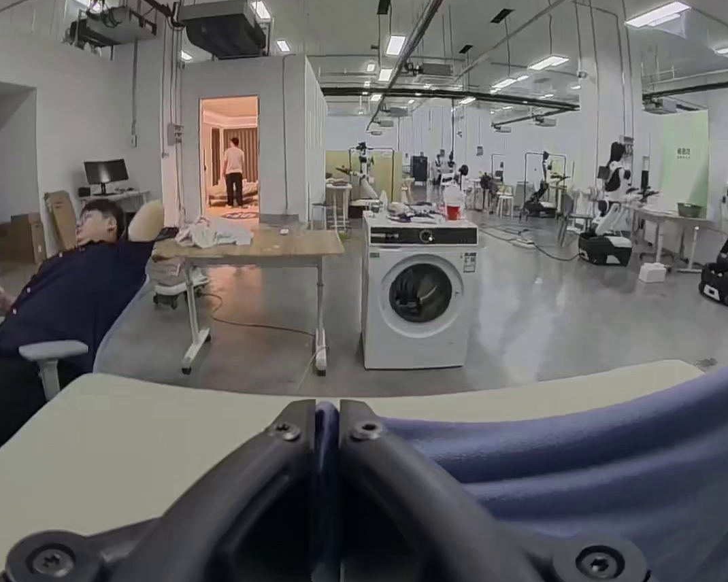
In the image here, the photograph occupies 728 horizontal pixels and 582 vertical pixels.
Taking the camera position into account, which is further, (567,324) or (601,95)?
(601,95)

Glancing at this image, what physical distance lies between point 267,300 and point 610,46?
23.856 feet

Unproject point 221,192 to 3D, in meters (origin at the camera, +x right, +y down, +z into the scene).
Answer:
(-2.787, -1.906, 7.016)

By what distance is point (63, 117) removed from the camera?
393.3cm

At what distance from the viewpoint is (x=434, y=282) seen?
87.30 inches

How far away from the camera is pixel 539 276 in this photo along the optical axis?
4.131 metres

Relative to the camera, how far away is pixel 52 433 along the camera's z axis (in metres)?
0.691

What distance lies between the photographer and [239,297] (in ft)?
10.840

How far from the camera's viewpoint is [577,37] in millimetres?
6041

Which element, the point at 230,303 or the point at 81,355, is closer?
the point at 81,355

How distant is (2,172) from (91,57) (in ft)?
7.568

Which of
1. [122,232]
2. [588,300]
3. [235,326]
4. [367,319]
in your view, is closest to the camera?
[122,232]

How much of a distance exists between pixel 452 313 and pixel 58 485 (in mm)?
1949

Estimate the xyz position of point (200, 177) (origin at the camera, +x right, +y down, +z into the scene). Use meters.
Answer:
(-3.011, -2.047, 6.450)

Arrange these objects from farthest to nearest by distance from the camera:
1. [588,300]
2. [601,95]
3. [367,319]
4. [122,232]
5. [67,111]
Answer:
[601,95] → [67,111] → [588,300] → [367,319] → [122,232]

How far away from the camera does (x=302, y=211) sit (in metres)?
6.776

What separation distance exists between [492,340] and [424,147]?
6.010m

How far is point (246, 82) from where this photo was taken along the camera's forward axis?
5.931m

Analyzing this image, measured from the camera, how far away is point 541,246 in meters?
5.550

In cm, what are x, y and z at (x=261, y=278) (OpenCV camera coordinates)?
(-105.7, -11.9, 390.3)

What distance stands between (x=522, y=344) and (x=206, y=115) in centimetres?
678.5

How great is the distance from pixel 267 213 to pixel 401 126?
132.06 inches
